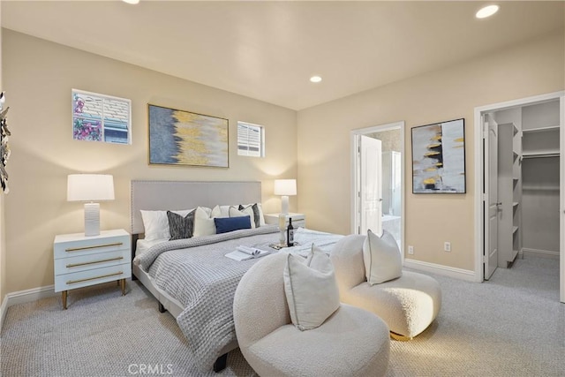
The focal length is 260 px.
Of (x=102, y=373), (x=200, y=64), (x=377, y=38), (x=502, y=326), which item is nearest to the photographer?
(x=102, y=373)

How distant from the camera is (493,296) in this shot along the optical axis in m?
2.78

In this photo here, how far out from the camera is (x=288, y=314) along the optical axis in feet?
5.26

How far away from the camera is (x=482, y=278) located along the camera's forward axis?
3189 mm

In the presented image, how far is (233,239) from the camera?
9.75ft

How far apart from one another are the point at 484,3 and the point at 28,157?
14.9 ft

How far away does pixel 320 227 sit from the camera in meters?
4.95

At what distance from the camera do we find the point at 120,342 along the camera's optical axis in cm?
199

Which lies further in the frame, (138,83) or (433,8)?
(138,83)

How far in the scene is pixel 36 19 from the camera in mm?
2439

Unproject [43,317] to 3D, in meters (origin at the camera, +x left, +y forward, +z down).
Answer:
(2.18, 2.37, 1.17)

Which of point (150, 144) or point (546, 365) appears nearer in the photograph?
point (546, 365)

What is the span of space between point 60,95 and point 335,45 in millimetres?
3076

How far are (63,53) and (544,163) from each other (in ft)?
22.7

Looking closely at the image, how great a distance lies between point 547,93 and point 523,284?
85.3 inches

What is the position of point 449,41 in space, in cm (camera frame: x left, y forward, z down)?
(-180, 279, -159)

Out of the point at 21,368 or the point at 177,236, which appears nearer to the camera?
the point at 21,368

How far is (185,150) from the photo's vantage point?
3768 millimetres

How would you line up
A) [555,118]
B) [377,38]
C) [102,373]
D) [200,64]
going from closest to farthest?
[102,373], [377,38], [200,64], [555,118]

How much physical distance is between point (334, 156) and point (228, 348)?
12.1 feet

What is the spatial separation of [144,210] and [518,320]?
4.08 m

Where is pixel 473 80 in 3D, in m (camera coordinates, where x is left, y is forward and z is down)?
(-2.34, 3.18, -1.32)

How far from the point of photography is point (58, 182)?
2.83 metres
